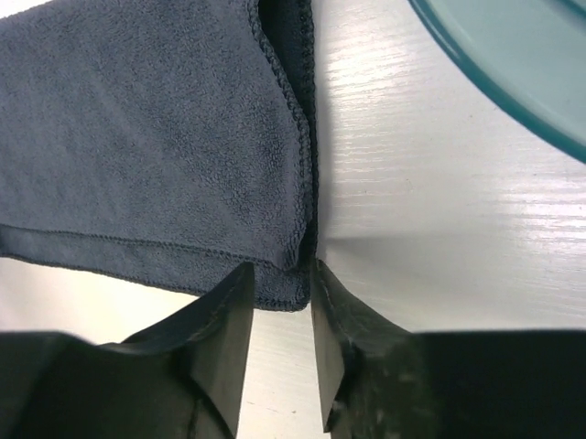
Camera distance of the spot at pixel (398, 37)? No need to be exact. approx. 119 mm
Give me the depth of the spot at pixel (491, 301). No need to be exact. approx. 134 mm
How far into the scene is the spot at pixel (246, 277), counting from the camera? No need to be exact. approx. 123 mm
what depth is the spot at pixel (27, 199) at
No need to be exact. approx. 251 mm
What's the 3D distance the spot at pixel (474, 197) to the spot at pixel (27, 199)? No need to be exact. approx. 280 mm
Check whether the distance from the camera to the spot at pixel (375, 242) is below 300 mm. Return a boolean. true
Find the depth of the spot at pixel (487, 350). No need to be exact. approx. 33 mm
